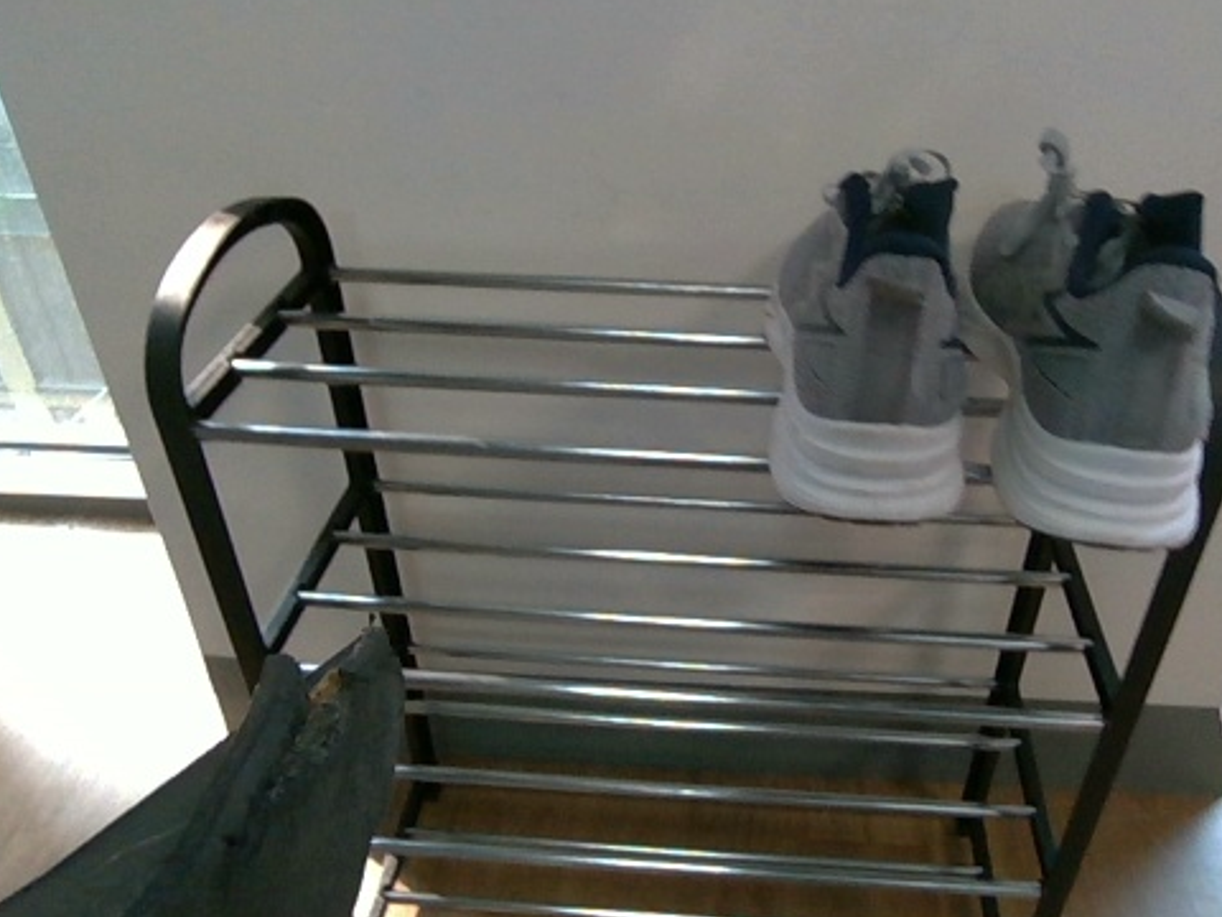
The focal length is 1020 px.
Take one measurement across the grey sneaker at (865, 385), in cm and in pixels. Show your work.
Real span ≈ 14.2 cm
Opposite edges: (861, 175), (869, 519)
Span in pixels = √((869 - 861)² + (519 - 175)²) = 344 px
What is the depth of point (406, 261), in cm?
57.4
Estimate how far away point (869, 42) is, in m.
0.489
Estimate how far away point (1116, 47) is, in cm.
48.4
